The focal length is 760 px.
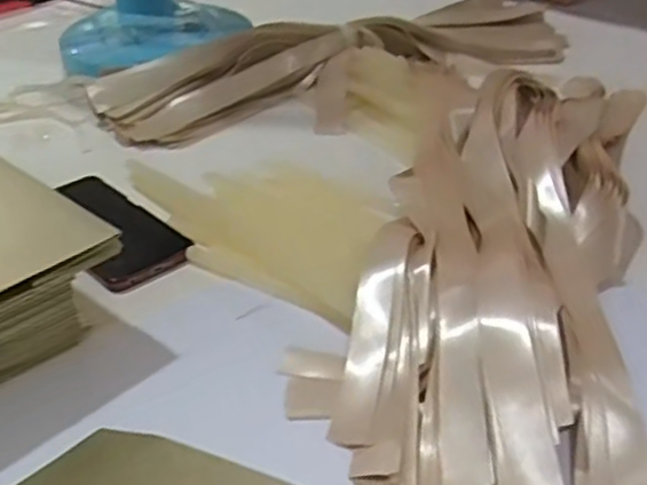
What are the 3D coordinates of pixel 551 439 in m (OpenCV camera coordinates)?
(0.114, 0.099, 0.384)

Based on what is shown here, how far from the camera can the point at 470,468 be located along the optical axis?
15.33 inches

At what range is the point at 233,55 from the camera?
83.7 centimetres

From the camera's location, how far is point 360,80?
0.822m

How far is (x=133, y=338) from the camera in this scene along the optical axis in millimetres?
504

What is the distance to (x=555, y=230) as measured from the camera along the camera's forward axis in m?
0.564

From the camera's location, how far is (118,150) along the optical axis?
74.4 centimetres

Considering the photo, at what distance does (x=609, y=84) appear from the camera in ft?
2.844

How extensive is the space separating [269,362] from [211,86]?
41.8 centimetres

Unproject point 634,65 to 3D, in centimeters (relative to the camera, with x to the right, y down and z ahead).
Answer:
(35.3, -20.1, 86.9)

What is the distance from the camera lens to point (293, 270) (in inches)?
21.09

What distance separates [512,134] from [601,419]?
1.012 feet

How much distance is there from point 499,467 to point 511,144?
1.079 feet

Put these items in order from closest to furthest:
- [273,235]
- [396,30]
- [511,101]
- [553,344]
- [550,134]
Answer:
1. [553,344]
2. [273,235]
3. [550,134]
4. [511,101]
5. [396,30]

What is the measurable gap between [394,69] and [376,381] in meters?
0.460

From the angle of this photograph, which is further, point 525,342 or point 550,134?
point 550,134

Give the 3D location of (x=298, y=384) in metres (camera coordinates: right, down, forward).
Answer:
(-0.015, 0.086, 0.456)

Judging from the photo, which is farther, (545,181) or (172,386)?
(545,181)

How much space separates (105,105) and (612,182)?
511mm

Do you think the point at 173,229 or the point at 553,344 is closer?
the point at 553,344

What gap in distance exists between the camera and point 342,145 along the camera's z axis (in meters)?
0.729

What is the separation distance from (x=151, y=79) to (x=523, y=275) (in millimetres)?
509

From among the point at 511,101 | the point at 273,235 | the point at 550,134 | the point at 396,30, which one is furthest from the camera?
the point at 396,30
